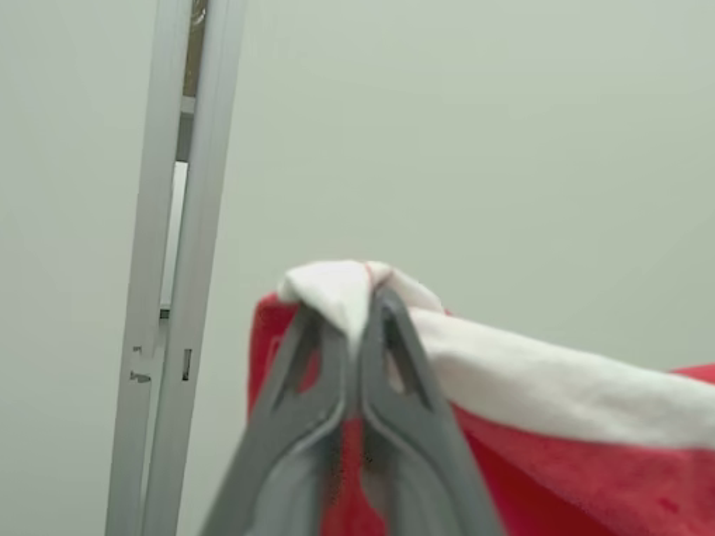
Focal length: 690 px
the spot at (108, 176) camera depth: 65.1 cm
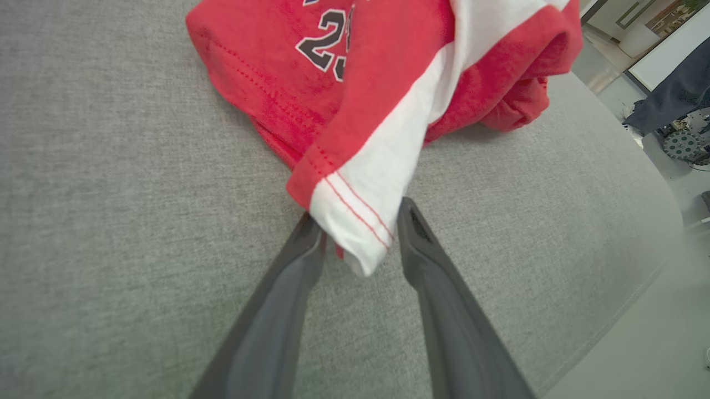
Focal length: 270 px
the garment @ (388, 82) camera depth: 9.7 cm
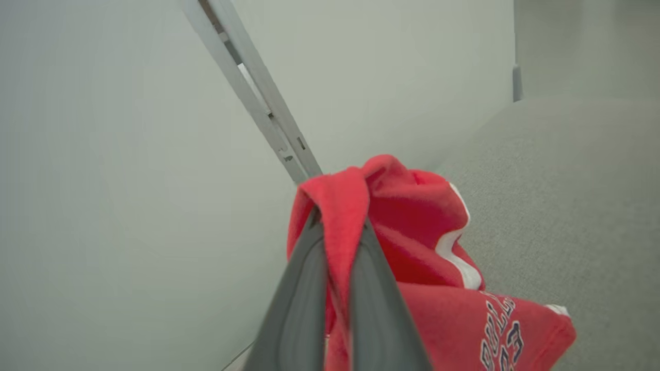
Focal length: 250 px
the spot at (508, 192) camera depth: 42.6 cm
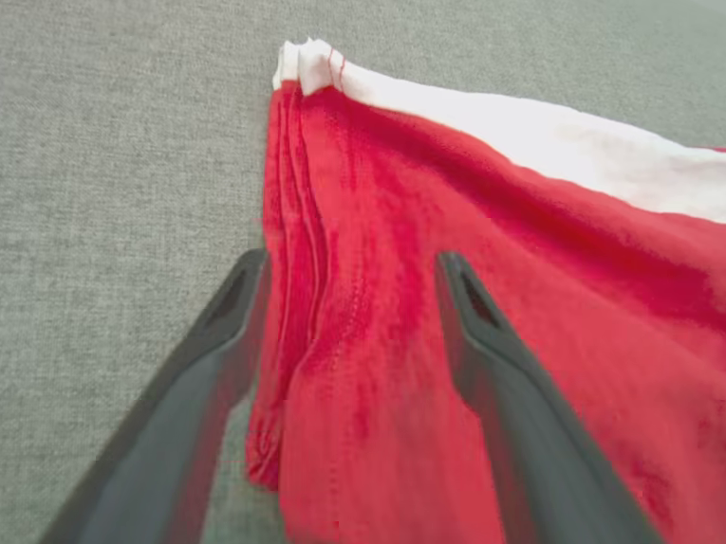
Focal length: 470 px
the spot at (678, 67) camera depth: 29.9 cm
